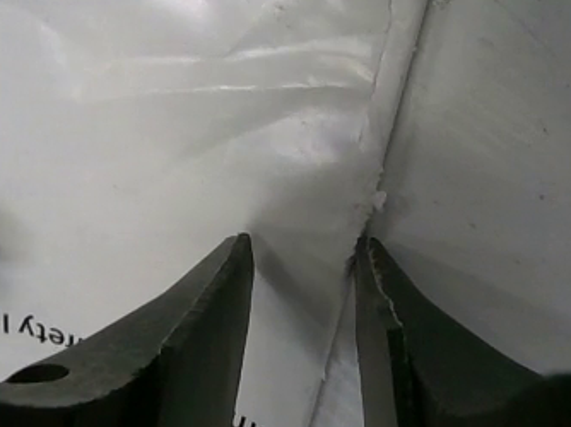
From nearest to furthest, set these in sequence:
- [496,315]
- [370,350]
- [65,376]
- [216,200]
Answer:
[65,376], [370,350], [496,315], [216,200]

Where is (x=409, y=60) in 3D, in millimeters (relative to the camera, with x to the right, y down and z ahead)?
(25, -30, 131)

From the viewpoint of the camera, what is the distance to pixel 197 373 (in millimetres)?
96

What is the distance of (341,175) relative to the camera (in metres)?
0.146

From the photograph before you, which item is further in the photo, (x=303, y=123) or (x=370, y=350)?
(x=303, y=123)

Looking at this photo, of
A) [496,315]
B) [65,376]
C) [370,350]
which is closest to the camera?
[65,376]

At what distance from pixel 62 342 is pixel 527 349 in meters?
0.138

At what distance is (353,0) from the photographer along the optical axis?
0.132 metres

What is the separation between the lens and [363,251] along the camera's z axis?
136mm

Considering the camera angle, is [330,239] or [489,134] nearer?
[489,134]

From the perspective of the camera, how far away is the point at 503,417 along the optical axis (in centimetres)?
4.2

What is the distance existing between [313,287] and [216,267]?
0.131 feet

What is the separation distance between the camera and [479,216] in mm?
134

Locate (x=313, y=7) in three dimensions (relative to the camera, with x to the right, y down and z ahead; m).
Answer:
(0.006, -0.043, 0.137)

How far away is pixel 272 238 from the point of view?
0.160 metres

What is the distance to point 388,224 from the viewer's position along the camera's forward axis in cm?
14.5

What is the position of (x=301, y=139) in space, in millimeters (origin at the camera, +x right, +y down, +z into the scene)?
(4, -17, 148)

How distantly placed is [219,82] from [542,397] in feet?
0.420

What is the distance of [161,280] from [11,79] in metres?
0.068

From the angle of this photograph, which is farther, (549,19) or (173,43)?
(173,43)

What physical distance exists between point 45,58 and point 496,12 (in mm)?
115

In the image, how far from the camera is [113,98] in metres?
0.169

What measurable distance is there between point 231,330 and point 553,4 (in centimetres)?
8.3
